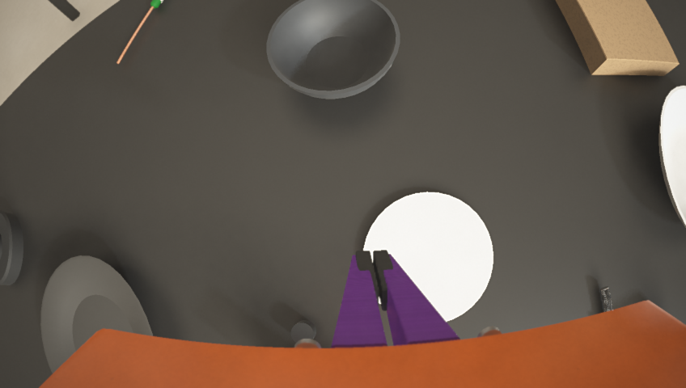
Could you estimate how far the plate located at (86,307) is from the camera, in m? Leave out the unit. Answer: 0.239
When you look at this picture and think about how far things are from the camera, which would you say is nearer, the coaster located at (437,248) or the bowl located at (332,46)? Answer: coaster
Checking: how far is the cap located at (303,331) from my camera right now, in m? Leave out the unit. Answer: 0.214
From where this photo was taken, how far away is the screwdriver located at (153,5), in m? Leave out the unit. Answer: 0.295
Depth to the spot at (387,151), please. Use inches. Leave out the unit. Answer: 9.6
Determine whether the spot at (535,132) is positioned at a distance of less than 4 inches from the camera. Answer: No
